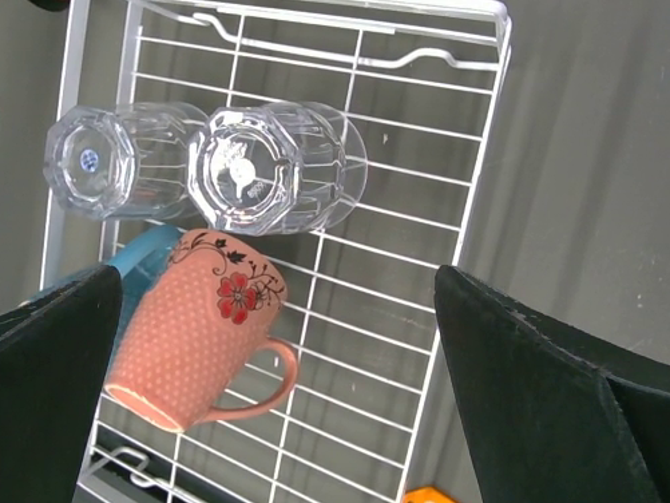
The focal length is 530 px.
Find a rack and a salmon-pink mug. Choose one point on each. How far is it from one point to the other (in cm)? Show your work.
Rack: at (413, 63), depth ≈ 34.8 cm
Salmon-pink mug: at (197, 328), depth ≈ 28.7 cm
Offset in the image plane ≈ 20.9 cm
Depth offset = 34.8 - 28.7 = 6.1 cm
Straight-line distance = sqrt(offset in the image plane^2 + depth offset^2) = sqrt(20.9^2 + 6.1^2) = 21.8 cm
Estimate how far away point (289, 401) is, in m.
0.395
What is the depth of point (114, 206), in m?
0.298
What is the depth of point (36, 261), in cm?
49.6
